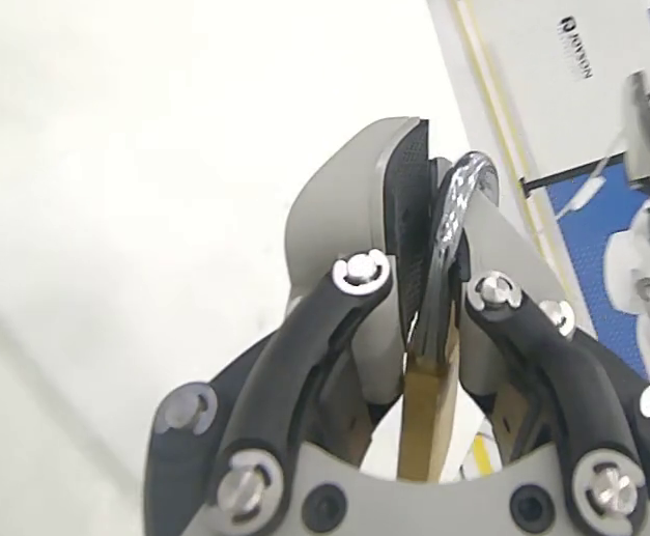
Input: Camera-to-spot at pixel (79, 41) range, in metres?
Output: 0.236
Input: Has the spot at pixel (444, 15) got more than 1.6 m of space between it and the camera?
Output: yes
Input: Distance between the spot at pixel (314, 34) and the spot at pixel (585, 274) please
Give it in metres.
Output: 3.199
